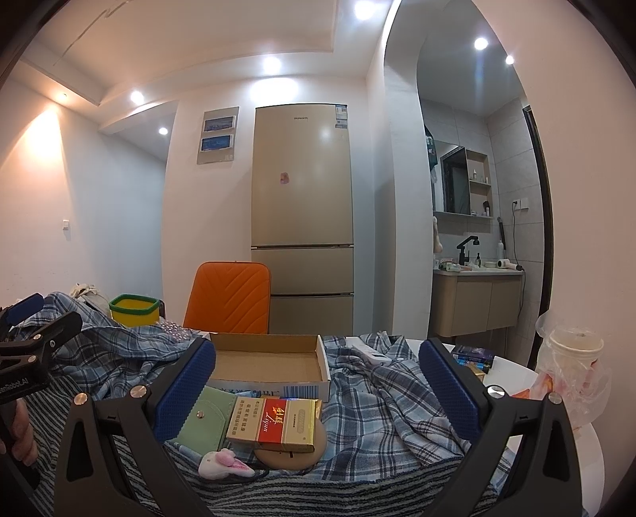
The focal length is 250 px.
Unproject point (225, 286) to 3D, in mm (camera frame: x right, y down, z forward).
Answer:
(-325, 66, 813)

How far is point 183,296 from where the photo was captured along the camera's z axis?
5.680ft

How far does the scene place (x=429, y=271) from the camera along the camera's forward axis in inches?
51.30

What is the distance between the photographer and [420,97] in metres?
1.631

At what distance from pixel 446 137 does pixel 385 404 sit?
7.028 ft

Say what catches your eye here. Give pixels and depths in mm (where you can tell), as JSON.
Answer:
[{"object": "empty cardboard box", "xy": [270, 361], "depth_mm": 446}, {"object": "bagged cup", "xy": [572, 358]}, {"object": "white table", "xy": [513, 366], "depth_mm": 337}, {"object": "crumpled blue plaid cloth", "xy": [378, 398], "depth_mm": 308}, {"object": "grey striped towel", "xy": [318, 493]}, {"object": "green snap pouch", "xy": [203, 422], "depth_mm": 208}]

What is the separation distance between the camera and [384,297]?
1483 mm

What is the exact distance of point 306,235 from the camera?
3.941 feet

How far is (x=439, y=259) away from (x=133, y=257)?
346.7 centimetres

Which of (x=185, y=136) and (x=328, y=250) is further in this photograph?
(x=185, y=136)

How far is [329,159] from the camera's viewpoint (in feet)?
3.860

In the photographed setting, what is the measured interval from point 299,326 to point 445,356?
46.73 inches

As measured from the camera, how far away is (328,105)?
1.148m

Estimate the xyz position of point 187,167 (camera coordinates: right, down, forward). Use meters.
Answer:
(-1.053, -0.810, 1.644)

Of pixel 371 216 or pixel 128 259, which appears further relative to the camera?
pixel 128 259

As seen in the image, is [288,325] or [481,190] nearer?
[288,325]

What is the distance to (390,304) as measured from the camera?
4.509 feet

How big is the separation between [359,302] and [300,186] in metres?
0.969
